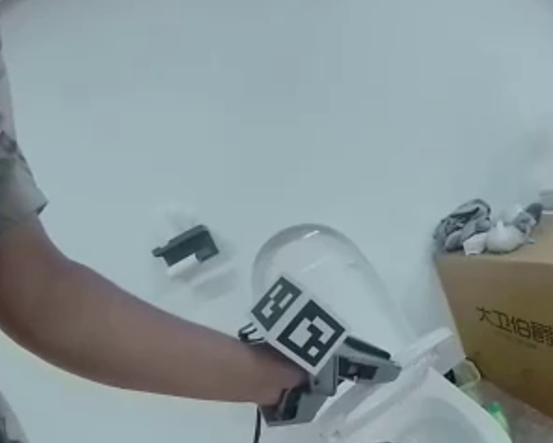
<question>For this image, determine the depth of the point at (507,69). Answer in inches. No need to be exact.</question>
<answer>47 inches.</answer>
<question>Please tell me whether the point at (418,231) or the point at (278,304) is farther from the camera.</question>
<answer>The point at (418,231).</answer>
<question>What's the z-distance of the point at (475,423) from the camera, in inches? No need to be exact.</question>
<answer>16 inches.</answer>
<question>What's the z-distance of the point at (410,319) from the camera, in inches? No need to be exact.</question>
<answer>41 inches.</answer>
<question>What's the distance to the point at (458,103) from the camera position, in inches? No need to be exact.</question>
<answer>45 inches.</answer>
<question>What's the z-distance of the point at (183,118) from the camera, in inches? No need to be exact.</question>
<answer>42 inches.</answer>
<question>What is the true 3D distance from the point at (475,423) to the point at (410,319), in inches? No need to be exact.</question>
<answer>25 inches.</answer>
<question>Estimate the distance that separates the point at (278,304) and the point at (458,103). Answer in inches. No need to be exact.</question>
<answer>53 inches.</answer>
